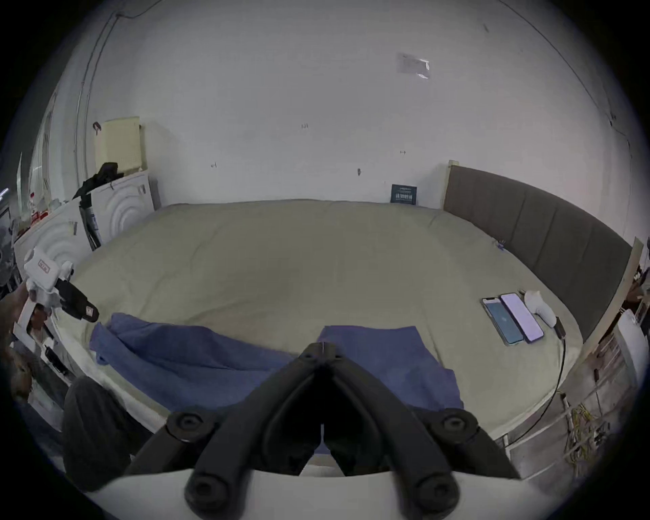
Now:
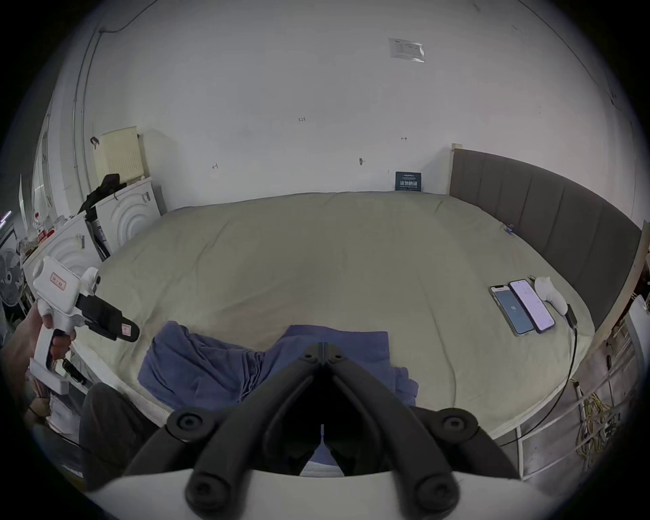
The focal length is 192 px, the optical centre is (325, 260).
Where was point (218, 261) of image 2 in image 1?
[212, 260]
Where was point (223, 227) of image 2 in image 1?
[219, 227]
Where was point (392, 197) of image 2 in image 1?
[388, 209]
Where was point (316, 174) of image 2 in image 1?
[313, 181]
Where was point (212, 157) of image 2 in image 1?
[212, 156]
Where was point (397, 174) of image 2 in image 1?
[393, 186]
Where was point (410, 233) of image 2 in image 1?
[405, 244]
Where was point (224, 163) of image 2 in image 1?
[223, 163]
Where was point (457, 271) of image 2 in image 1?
[449, 282]
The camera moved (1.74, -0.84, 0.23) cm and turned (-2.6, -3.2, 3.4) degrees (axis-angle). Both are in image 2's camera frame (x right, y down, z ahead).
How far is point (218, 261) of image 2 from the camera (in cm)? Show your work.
Same point in image 1: (212, 260)
Lens distortion: too large to triangulate
Depth by eye ≈ 50.4 cm
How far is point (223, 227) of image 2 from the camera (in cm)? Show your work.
Same point in image 1: (219, 227)
Lens distortion: too large to triangulate
Depth by eye ≈ 72.6 cm
